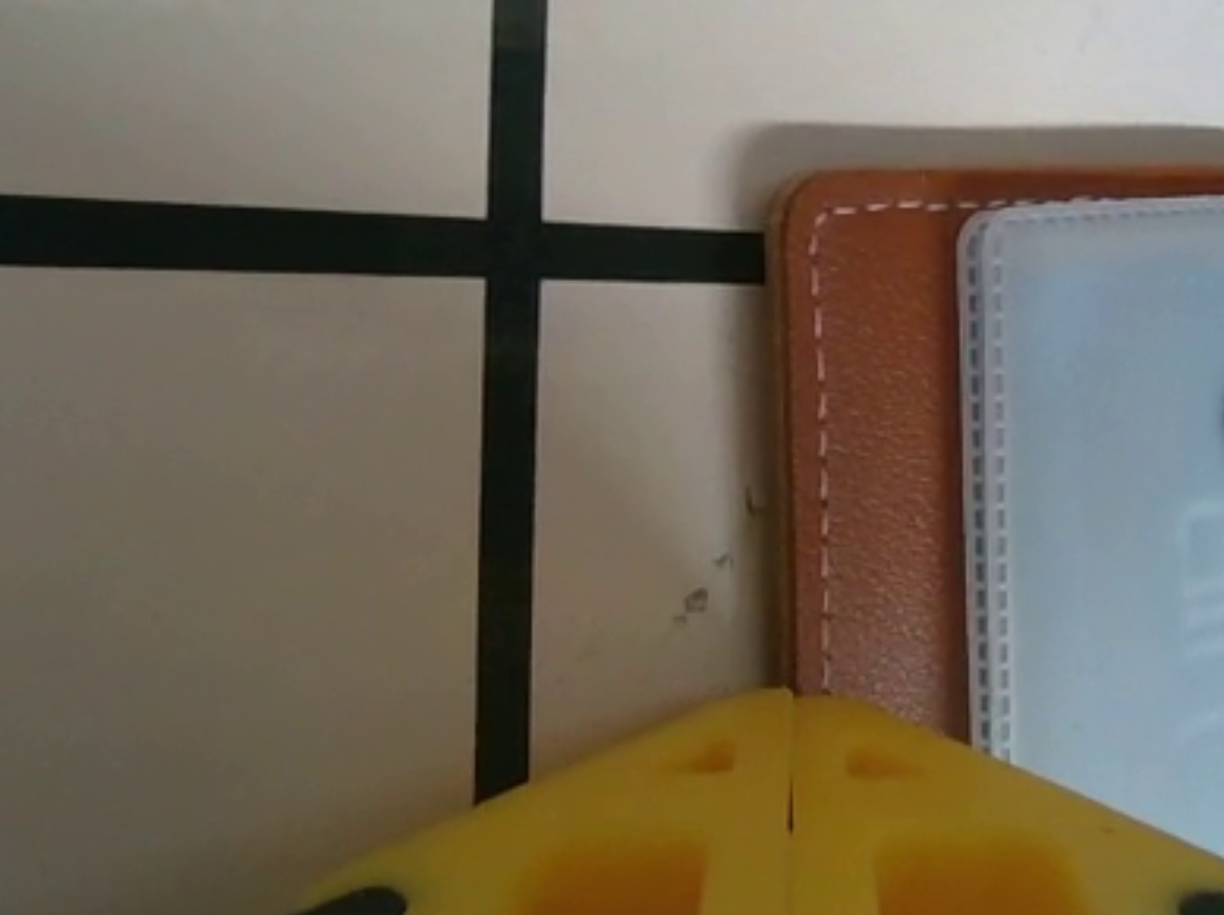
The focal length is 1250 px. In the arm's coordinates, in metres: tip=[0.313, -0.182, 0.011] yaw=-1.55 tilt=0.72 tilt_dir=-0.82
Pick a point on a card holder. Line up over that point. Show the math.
Card holder: at (860, 454)
Going straight down, the gripper lands at: (774, 745)
Error right in the image ≈ 0.003 m
Error up in the image ≈ 0.023 m
Image right, in the arm's axes = (cos(yaw), sin(yaw)) = (cos(-1.55), sin(-1.55)) = (0.021, -1.000)
Image up, in the arm's axes = (-sin(yaw), cos(yaw)) = (1.000, 0.021)
Move = error right · image right + error up · image up = 0.003 · (0.021, -1.000) + 0.023 · (1.000, 0.021) = (0.023, -0.003) m
New position = tip + move = (0.313, -0.182) + (0.023, -0.003) = (0.336, -0.185) m
Length of the move = √(0.023² + (-0.003)²) = 0.023 m
Already lined up (within 0.02 m)? 0.023 ≥ 0.02, so no
